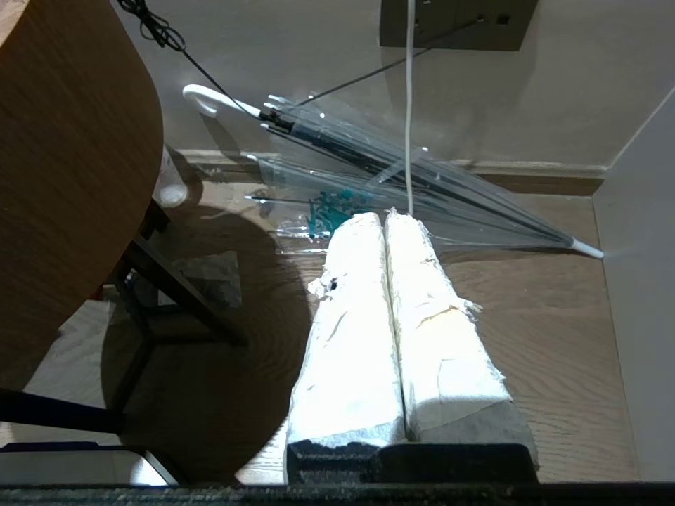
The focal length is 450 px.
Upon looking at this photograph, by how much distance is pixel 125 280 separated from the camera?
74.8cm

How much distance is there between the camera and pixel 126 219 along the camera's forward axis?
318mm

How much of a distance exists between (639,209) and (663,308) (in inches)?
6.23

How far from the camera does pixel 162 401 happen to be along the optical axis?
0.700 meters

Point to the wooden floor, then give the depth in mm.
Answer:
(559, 337), 722 mm

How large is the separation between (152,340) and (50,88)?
0.559 metres

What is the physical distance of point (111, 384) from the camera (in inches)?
28.12

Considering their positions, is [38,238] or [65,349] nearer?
[38,238]

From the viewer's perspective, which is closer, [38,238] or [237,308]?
[38,238]

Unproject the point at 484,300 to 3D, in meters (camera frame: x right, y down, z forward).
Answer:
(0.246, 0.080, 0.754)

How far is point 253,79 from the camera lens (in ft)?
2.089

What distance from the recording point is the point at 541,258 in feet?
2.534

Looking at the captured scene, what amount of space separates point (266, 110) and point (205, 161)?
221 millimetres

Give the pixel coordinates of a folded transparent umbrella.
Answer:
(397, 169)

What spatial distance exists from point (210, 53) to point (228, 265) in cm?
34.0

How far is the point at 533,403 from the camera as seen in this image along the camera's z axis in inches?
27.16

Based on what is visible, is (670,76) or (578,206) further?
(578,206)

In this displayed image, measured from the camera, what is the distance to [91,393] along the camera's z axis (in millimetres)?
712

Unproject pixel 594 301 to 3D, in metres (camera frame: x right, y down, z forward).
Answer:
(0.426, 0.082, 0.741)
